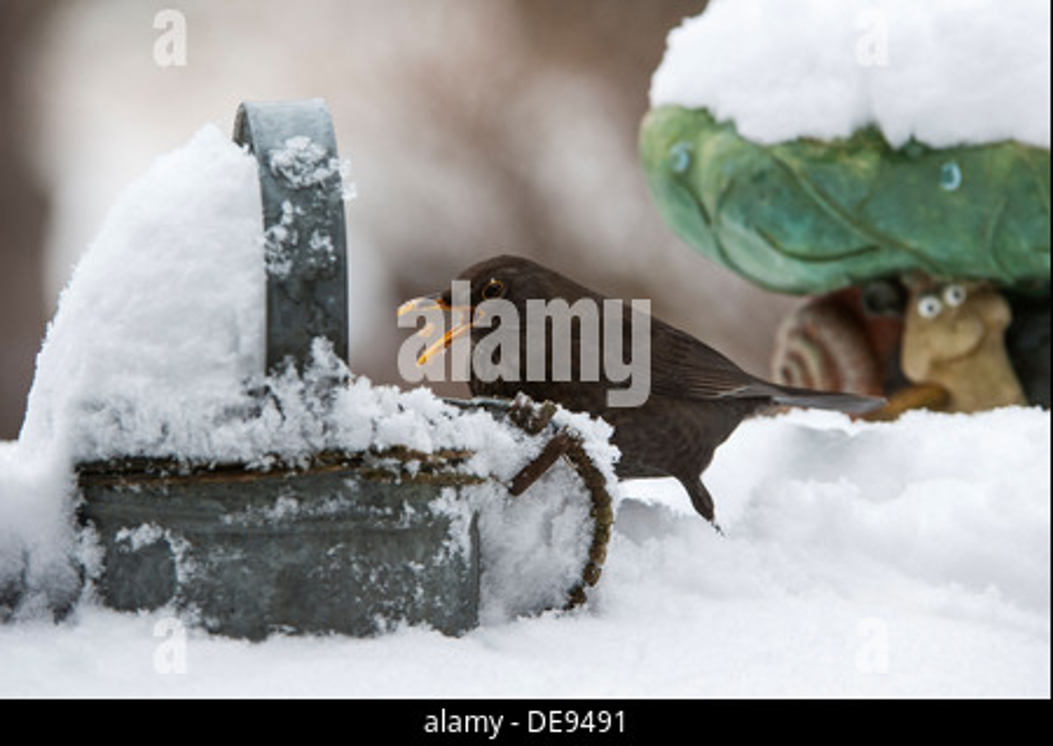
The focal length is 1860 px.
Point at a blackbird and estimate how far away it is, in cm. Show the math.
Location: (675, 375)
Opposite edges: (417, 300), (876, 408)
Span in the image = √((876 − 417)² + (408 − 300)²) = 472 px
True span ≈ 24.7 cm
Depth = focal length × true span ÷ span in the image = 1860 × 24.7 ÷ 472 = 97.3 cm
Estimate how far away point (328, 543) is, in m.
0.73
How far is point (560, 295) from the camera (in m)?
0.94
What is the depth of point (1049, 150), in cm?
139.1
